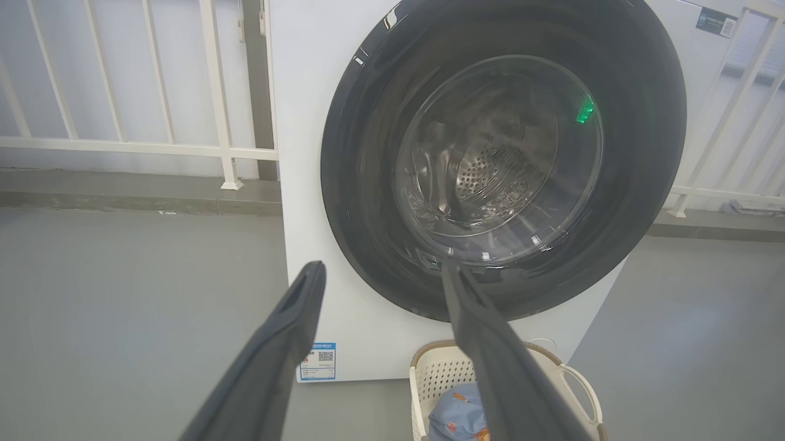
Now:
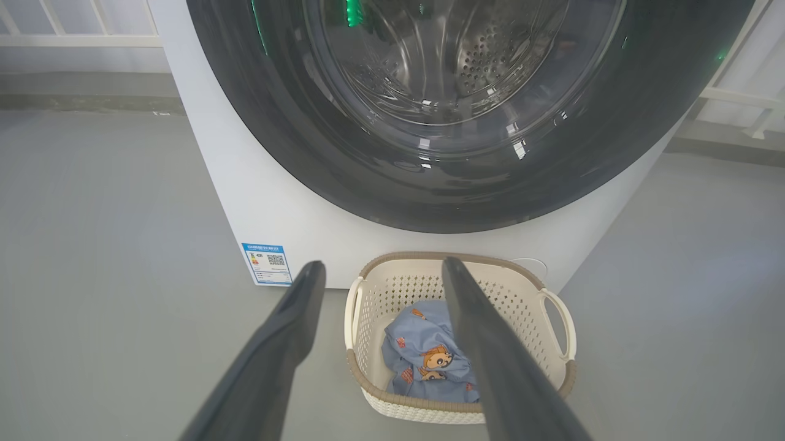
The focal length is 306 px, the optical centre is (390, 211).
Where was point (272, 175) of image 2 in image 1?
[343, 280]
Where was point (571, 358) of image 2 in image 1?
[600, 421]
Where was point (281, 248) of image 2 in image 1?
[333, 345]
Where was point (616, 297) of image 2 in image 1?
[610, 366]
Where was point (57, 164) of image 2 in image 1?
[56, 265]
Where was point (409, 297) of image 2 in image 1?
[445, 383]
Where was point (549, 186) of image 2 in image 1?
[562, 279]
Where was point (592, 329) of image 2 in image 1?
[599, 397]
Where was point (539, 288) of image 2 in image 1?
[558, 363]
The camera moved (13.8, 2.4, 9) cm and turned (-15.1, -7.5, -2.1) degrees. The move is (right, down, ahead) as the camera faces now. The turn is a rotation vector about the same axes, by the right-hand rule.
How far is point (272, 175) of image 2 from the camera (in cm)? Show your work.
Same point in image 1: (343, 280)
Lens distortion: small
Corrected for the turn = (343, 280) rotated by (15.1, 7.5, 2.1) degrees = (383, 197)
Disparity in x = 383 - 272 = 111 px
Pixels from centre = 383 - 390 = -7 px
Depth = (focal length * move right - pixels from centre * move ahead) / disparity = (306 * 13.8 - (-7) * 9) / 111 = (4222.8 - (-63)) / 111 = 4285.8 / 111 = 38.6 cm
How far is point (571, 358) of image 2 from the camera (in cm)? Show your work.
Same point in image 1: (600, 421)
Lens distortion: too large to triangulate
Depth ≈ 36.0 cm
